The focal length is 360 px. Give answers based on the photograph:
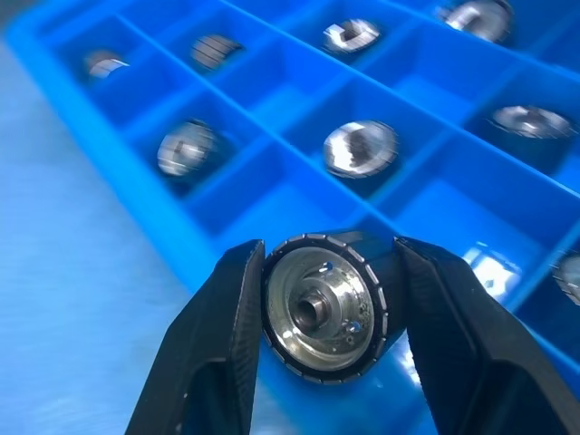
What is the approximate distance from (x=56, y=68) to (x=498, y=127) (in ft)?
0.711

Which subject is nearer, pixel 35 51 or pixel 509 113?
pixel 509 113

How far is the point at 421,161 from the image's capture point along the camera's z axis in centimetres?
14.4

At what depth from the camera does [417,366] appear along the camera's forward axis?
8.0 centimetres

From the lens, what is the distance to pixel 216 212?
15.7 centimetres

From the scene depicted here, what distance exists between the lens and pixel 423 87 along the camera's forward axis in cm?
19.1

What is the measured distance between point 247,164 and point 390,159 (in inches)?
2.43

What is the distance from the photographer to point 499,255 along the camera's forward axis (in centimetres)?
14.0

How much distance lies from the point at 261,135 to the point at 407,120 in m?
0.066

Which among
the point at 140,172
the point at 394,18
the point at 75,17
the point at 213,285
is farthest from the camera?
the point at 75,17

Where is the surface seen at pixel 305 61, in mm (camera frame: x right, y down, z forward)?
(7, -84, 185)

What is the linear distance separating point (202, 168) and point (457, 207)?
117 mm

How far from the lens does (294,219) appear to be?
0.160m

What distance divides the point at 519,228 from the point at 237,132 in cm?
13.4

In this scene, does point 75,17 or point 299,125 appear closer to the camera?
point 299,125

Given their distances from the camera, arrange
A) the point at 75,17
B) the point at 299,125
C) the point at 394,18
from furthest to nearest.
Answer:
the point at 75,17, the point at 394,18, the point at 299,125

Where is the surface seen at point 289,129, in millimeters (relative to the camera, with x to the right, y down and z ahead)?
(-1, -42, 162)

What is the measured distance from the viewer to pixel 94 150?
0.496ft

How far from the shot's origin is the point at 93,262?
18.4cm

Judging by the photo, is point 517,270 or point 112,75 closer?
point 517,270

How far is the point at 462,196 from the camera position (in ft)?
0.503

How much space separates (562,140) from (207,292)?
0.149 m

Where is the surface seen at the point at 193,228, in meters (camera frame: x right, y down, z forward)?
(-0.033, 0.003, 0.119)
